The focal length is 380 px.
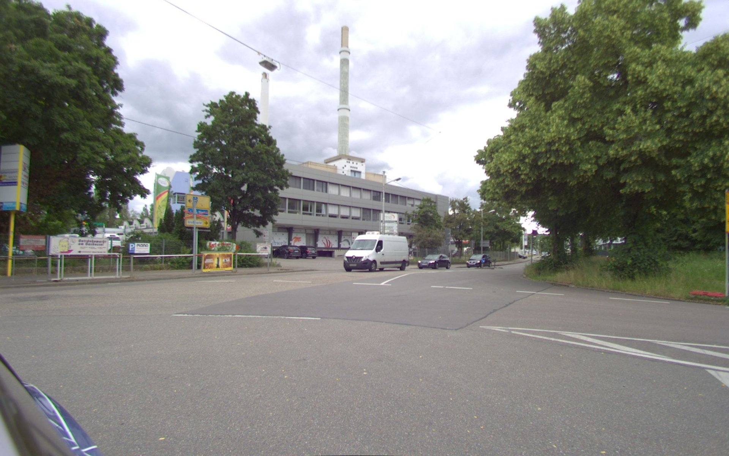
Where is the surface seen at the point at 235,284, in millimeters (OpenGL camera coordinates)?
(-4393, -2020, -13557)

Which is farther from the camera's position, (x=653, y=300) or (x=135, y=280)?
(x=135, y=280)

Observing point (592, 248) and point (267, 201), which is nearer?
point (267, 201)

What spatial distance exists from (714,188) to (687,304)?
522 centimetres

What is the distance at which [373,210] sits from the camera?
64.0 metres

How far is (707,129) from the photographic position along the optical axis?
12.6 meters

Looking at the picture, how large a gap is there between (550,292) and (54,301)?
586 inches

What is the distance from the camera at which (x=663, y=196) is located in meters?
15.9

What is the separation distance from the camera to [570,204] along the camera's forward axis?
24670 millimetres

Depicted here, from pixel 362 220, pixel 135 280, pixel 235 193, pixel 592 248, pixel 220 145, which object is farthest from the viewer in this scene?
pixel 362 220

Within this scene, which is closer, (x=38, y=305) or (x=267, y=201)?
(x=38, y=305)

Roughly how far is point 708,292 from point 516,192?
26.9 ft

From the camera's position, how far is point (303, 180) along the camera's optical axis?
176 feet

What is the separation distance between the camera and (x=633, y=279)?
623 inches

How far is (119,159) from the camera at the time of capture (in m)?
18.1

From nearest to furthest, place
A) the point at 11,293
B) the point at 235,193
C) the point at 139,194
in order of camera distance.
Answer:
the point at 11,293, the point at 139,194, the point at 235,193

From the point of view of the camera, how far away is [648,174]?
45.6 ft

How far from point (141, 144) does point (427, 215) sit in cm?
3671

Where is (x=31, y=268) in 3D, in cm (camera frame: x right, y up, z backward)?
(-1425, -176, -1647)

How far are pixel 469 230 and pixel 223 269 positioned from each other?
46768 millimetres

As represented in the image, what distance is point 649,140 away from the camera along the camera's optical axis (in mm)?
12638

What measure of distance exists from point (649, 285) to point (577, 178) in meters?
4.62

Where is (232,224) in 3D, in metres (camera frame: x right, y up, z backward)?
(-9.67, 0.19, -28.94)
